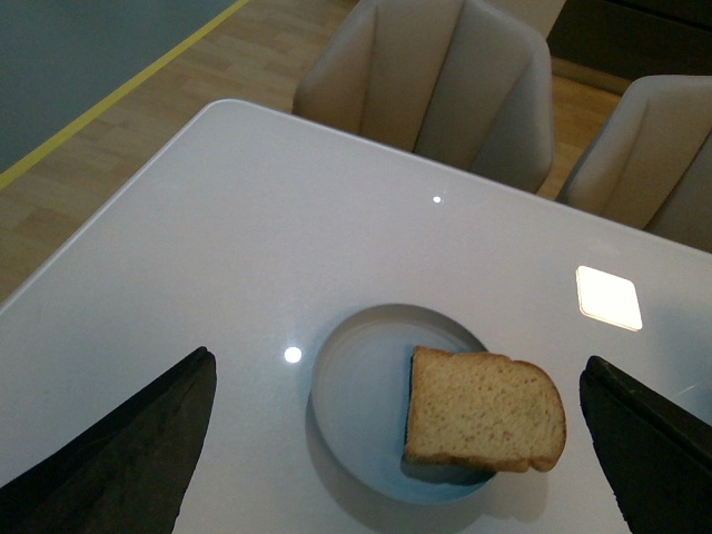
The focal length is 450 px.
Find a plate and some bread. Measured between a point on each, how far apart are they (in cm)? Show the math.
Plate: at (362, 367), depth ~ 44.0 cm
Bread: at (485, 412), depth ~ 39.4 cm
Difference across the image ~ 11.4 cm
Depth difference = 44.0 - 39.4 = 4.6 cm
Distance = sqrt(difference across the image**2 + depth difference**2) = sqrt(11.4**2 + 4.6**2) = 12.3 cm
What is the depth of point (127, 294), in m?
0.468
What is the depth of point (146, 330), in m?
0.443
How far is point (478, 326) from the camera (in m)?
0.513
